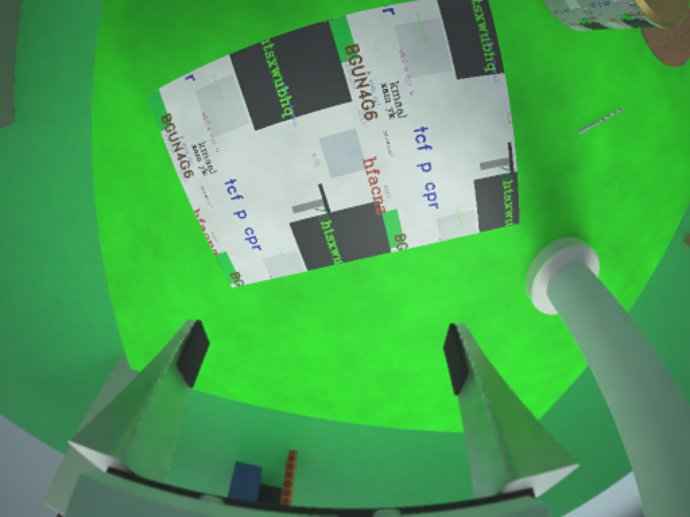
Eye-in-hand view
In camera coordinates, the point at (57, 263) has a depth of 1161 mm.
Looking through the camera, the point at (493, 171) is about 265 mm away.
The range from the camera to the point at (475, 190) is 275 mm.
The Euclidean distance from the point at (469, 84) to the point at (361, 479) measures 2509 mm.
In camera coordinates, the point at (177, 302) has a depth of 351 mm.
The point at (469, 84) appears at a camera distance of 229 mm.
